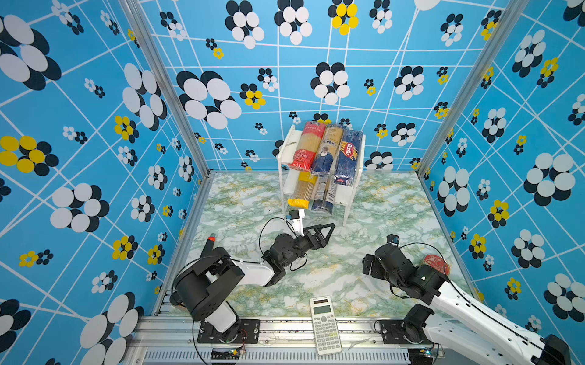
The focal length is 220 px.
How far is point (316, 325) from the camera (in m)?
0.750
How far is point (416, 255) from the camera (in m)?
0.925
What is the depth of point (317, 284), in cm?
85.1
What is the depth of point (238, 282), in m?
0.483
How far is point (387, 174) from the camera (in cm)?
121.3
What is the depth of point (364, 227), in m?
1.009
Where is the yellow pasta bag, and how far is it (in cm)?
(307, 180), 93.0 cm
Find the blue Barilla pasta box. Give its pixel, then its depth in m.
(351, 147), 0.784 m
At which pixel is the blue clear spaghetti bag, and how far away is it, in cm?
(324, 163), 73.8 cm
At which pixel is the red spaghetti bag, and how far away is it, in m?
(303, 159), 0.742 m
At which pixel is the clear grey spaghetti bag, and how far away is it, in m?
(325, 194), 0.881 m
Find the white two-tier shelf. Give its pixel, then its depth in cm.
(344, 196), 89.8 cm
